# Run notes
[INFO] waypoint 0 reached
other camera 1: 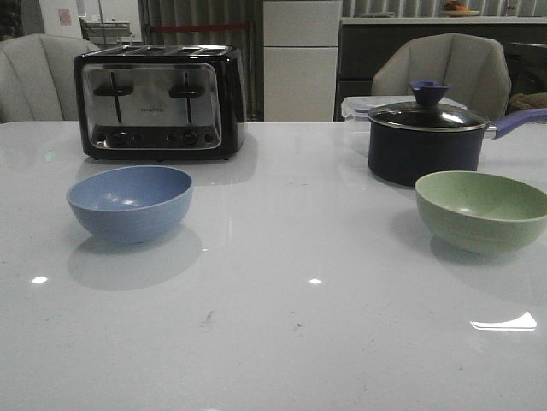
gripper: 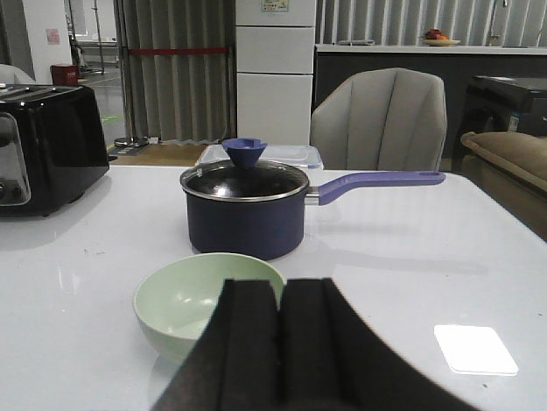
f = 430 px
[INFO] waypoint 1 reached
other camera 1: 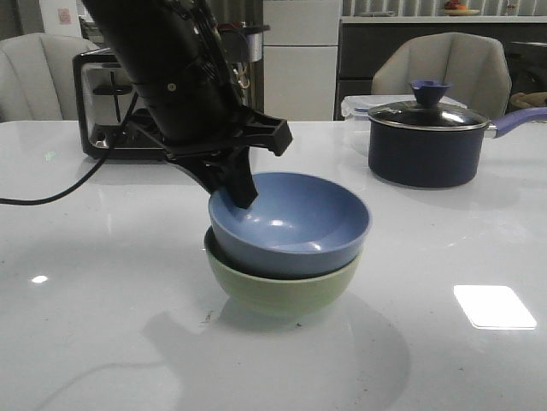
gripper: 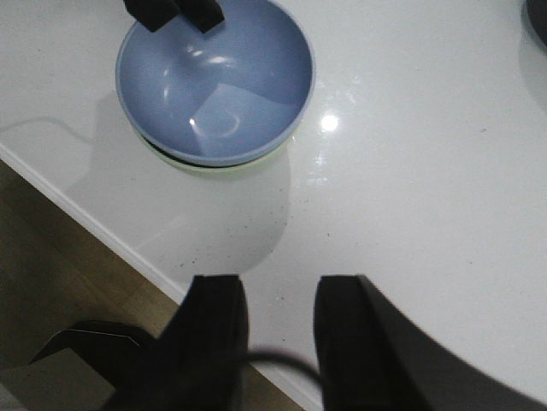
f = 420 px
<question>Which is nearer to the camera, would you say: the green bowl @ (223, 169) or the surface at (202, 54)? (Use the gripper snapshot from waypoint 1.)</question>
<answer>That's the green bowl @ (223, 169).</answer>
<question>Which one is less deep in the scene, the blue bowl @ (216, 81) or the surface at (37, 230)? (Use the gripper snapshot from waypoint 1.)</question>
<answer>The nearer one is the blue bowl @ (216, 81).</answer>
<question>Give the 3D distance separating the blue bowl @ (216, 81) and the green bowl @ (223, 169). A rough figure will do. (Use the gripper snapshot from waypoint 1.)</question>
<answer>I'd say 104 mm.</answer>
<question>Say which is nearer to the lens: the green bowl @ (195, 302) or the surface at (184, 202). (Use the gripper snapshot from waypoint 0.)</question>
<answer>The green bowl @ (195, 302) is nearer.</answer>
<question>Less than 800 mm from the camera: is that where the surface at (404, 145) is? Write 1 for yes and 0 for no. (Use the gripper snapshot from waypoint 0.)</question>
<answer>0</answer>
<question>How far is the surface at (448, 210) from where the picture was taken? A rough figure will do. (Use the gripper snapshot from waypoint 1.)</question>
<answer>The camera is 343 mm from the surface at (448, 210).</answer>
